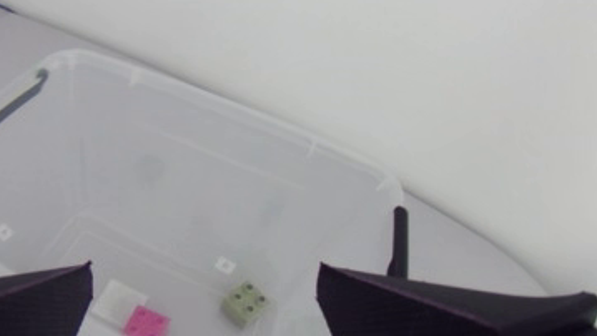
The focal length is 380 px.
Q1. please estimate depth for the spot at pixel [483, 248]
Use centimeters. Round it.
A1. 55 centimeters.

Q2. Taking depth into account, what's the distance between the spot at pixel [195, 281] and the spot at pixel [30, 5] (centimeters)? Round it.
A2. 67 centimeters.

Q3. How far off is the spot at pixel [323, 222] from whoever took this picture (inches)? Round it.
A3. 12 inches.

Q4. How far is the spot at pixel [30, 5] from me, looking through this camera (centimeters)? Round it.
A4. 58 centimeters.

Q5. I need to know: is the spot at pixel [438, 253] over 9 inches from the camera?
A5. Yes.

